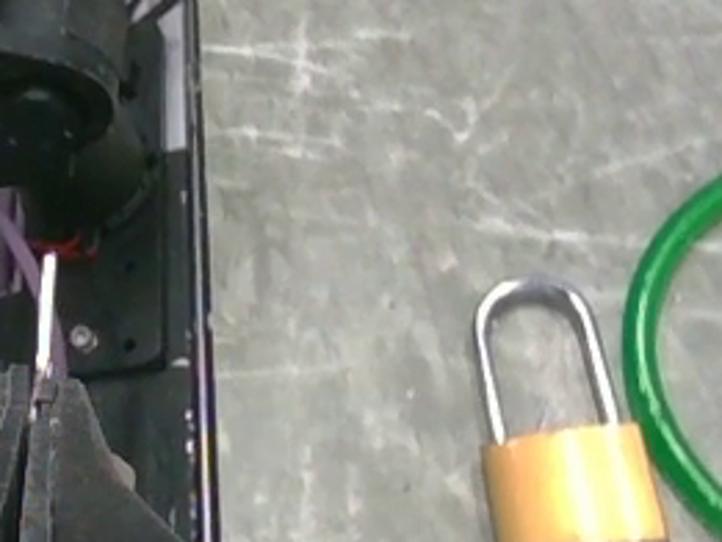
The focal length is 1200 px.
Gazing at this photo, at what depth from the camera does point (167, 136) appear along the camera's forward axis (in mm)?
581

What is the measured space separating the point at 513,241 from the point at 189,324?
0.14 metres

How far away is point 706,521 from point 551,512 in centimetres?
5.2

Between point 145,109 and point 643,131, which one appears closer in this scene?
point 643,131

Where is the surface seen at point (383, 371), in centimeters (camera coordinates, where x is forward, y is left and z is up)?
(50.8, -0.6, -4.1)

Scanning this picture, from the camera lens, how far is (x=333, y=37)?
1.968 ft

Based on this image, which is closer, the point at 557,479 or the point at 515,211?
the point at 557,479

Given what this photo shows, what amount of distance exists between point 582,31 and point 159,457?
269mm

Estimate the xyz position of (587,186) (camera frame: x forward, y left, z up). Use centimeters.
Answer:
(53.5, -9.0, 3.5)

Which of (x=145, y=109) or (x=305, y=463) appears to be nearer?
(x=305, y=463)

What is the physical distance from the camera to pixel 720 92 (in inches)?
21.53

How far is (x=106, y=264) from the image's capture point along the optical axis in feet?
1.78

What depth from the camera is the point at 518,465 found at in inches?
18.20

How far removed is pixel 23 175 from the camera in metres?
0.48

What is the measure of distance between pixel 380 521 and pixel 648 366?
11.5 centimetres

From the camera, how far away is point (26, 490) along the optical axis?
0.328 ft

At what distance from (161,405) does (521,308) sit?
15.4 centimetres

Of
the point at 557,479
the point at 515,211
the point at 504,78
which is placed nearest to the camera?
the point at 557,479

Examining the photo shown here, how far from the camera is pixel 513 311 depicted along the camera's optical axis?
51.3 centimetres

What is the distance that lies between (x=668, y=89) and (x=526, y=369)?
142 mm

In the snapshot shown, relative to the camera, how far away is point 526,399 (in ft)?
1.62

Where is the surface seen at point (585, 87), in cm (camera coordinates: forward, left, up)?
(56.0, -9.4, 8.1)

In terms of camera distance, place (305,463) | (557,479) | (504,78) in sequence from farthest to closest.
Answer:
(504,78) > (305,463) > (557,479)
